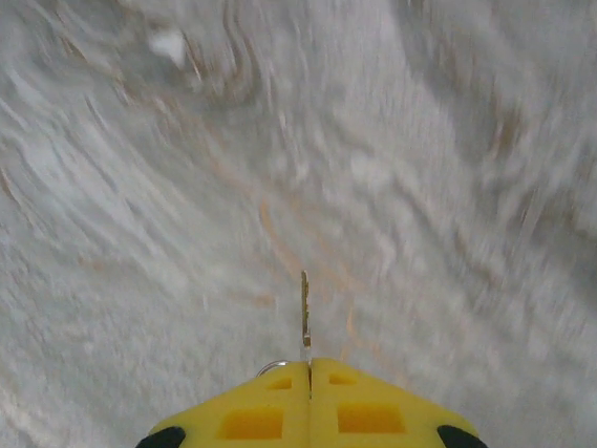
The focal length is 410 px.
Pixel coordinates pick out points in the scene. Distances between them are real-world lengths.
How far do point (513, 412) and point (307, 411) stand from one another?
17.8 centimetres

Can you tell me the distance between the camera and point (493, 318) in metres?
0.208

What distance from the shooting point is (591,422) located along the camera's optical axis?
7.86 inches

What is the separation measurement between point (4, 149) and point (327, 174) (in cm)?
16.6

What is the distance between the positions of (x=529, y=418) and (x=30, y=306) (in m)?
0.247

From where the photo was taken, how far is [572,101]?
24.2cm

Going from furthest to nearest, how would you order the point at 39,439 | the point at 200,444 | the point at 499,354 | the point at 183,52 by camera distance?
the point at 183,52
the point at 499,354
the point at 39,439
the point at 200,444

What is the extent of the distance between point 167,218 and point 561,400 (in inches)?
8.61

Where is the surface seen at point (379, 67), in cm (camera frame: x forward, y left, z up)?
(23.7, -4.7, 9.1)

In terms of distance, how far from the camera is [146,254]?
0.203 m

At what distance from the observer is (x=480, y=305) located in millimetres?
209

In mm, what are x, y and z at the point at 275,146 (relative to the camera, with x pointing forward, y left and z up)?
(221, 12, 42)

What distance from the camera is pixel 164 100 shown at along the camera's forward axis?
222 millimetres

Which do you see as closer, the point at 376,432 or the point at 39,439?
the point at 376,432

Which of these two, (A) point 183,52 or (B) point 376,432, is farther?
(A) point 183,52

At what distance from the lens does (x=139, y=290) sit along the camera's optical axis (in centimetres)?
19.9

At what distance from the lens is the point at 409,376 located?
19.9cm

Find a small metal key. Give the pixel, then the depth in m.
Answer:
[304, 308], 0.202 m
